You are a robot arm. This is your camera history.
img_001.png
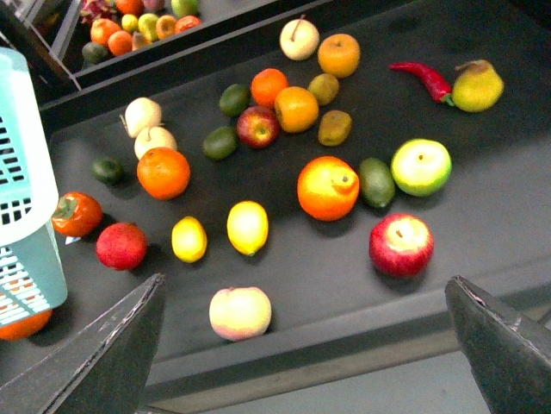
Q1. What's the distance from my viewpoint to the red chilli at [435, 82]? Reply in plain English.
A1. It's 61.7 centimetres away.

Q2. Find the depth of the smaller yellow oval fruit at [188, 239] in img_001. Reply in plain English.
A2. Maybe 55.4 centimetres.

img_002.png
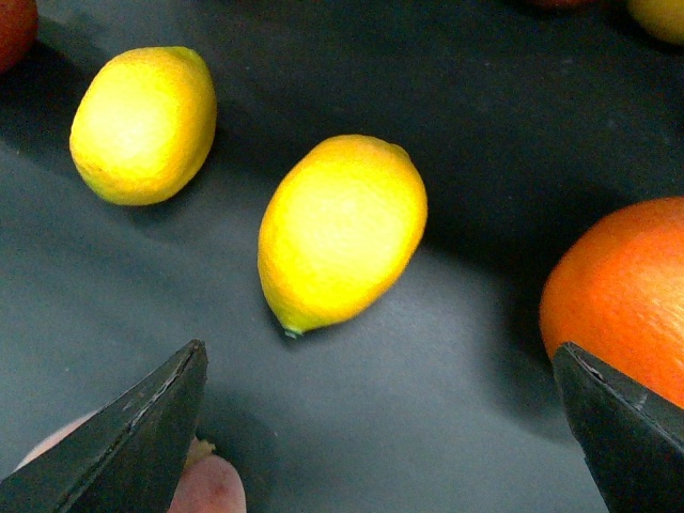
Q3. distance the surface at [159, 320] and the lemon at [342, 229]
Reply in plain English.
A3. Around 10.5 centimetres, point to point.

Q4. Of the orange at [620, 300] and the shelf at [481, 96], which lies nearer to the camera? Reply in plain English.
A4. Looks like the orange.

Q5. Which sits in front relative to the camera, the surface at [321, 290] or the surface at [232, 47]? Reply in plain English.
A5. The nearer one is the surface at [321, 290].

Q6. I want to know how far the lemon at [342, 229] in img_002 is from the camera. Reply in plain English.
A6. Roughly 15.2 centimetres.

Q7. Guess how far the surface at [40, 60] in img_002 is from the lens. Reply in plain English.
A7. Somewhere near 23.4 centimetres.

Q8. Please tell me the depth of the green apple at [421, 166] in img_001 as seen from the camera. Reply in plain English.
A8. 49.0 centimetres, roughly.

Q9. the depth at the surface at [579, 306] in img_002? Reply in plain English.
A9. Depth: 14.5 centimetres.

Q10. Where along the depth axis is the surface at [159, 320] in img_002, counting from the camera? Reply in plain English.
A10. The camera is 19.9 centimetres from the surface at [159, 320] in img_002.

